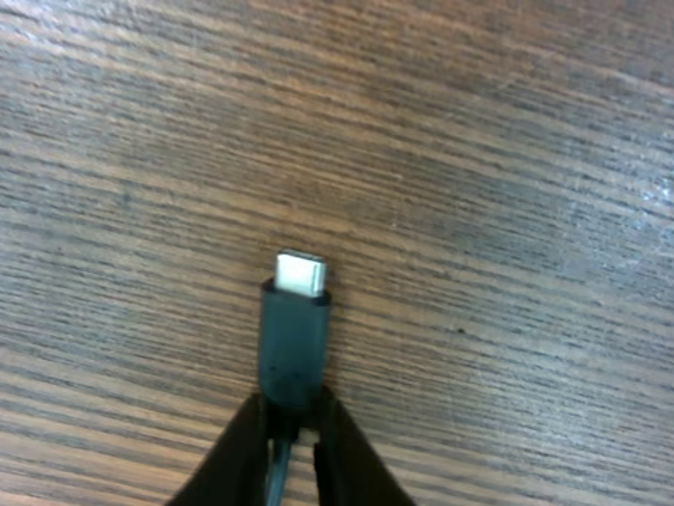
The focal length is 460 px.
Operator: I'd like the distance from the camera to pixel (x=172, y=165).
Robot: 72 millimeters.
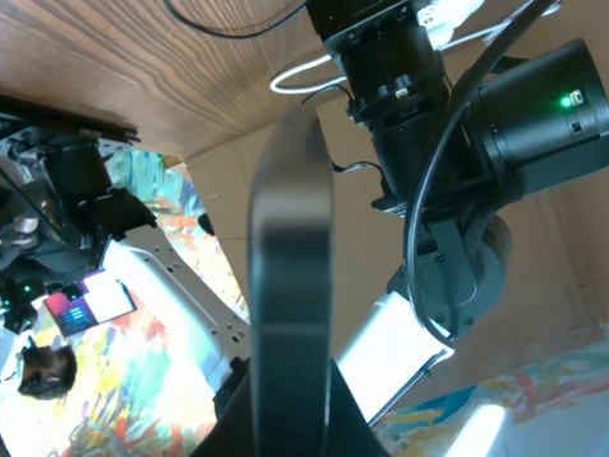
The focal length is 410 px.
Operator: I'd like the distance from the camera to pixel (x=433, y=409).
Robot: 2680 millimeters.
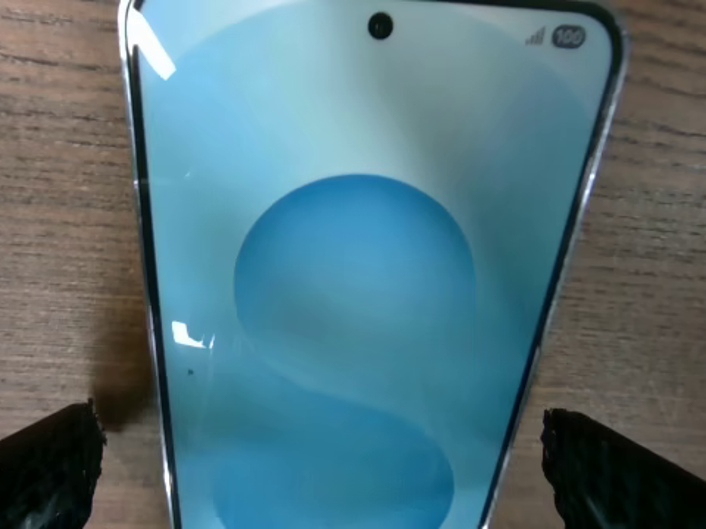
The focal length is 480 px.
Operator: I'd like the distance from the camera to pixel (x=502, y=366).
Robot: 94 millimeters.
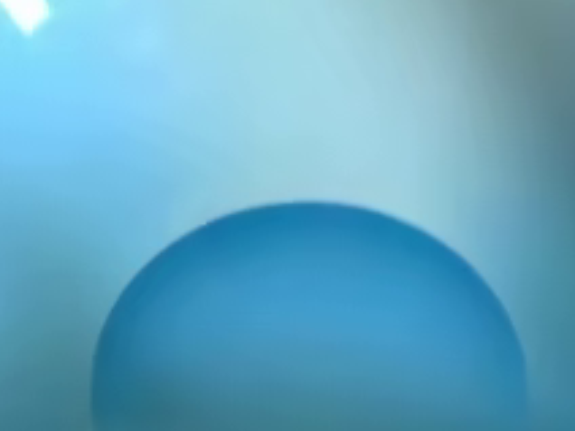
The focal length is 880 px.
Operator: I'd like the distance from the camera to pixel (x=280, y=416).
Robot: 80 millimeters.
